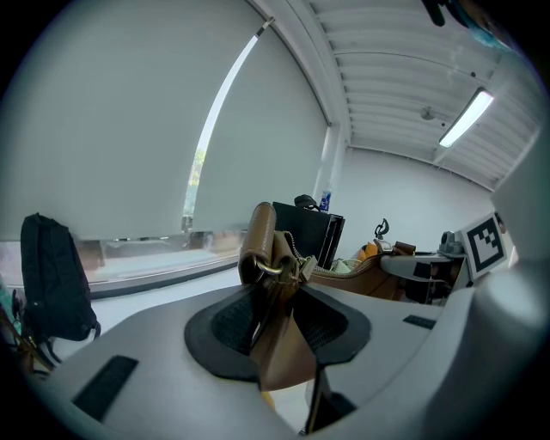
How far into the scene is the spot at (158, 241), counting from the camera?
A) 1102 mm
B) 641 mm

B) 641 mm

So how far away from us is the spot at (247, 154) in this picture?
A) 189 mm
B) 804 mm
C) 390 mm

B) 804 mm

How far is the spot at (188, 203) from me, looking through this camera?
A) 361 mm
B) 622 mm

B) 622 mm

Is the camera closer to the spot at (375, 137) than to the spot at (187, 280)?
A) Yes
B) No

B) No

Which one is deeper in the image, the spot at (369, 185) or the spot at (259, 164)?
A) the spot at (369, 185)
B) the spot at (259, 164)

A) the spot at (369, 185)

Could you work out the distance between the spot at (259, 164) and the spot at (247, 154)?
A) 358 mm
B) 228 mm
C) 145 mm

C) 145 mm

